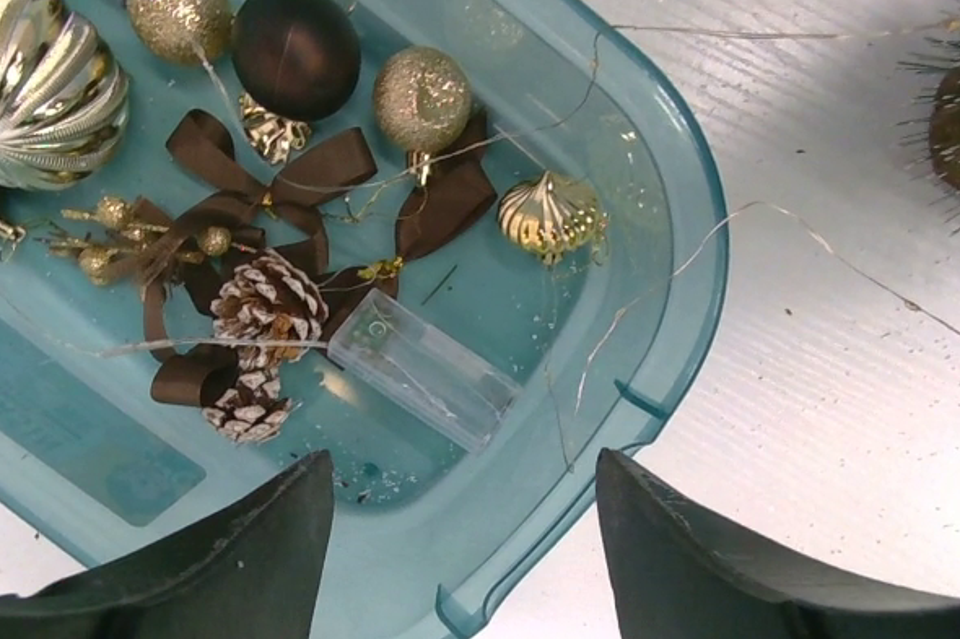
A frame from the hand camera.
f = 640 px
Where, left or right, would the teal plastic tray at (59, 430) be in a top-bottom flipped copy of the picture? left
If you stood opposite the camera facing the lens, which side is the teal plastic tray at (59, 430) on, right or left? right
